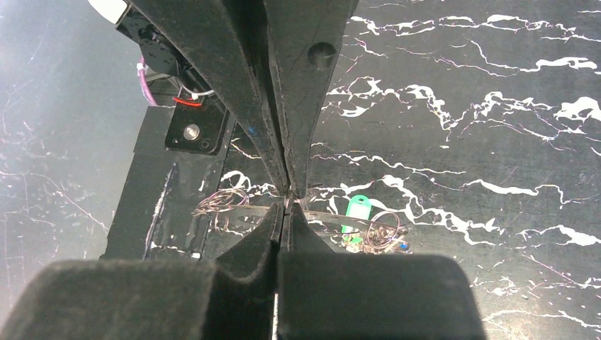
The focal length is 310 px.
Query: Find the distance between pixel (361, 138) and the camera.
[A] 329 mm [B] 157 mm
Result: A
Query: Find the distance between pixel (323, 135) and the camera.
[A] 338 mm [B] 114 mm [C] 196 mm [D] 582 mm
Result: A
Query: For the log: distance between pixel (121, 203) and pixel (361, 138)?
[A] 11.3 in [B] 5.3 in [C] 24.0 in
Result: A
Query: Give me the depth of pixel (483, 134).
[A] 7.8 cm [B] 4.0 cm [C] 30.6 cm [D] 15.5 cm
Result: C
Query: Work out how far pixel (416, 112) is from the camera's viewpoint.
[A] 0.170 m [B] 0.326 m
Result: B
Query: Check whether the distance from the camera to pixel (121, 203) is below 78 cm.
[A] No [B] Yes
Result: B
